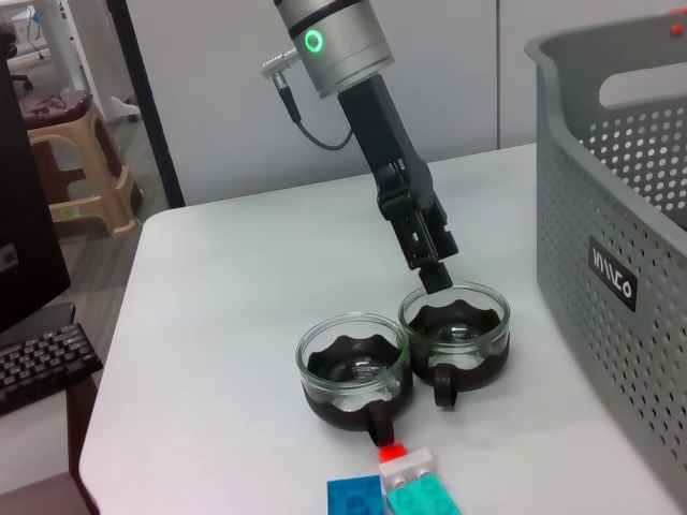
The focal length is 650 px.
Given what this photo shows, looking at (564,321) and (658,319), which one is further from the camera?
(564,321)

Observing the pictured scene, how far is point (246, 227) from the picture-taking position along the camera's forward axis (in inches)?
27.57

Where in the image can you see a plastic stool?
(79, 161)

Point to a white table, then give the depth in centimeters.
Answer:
[215, 322], 55.9 centimeters

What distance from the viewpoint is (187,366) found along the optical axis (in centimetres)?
51.3

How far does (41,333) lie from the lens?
91.9cm

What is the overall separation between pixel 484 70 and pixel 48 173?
2242mm

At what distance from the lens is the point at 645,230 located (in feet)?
1.045

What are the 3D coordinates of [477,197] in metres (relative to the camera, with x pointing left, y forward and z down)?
(-0.133, 0.684, -0.066)

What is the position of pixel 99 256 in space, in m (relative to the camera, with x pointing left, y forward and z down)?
(0.881, 2.302, -0.014)

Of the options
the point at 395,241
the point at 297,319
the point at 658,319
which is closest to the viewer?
the point at 658,319

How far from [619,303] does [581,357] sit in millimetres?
87

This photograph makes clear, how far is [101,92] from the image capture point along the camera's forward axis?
11.543 ft

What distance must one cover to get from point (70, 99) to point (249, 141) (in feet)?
6.310

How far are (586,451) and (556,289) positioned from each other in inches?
4.83

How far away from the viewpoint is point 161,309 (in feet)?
1.928

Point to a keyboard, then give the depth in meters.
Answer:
(38,366), 0.841 meters

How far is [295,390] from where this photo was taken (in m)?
0.471

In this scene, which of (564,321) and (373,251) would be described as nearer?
(564,321)

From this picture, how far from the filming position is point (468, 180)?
72.2 centimetres
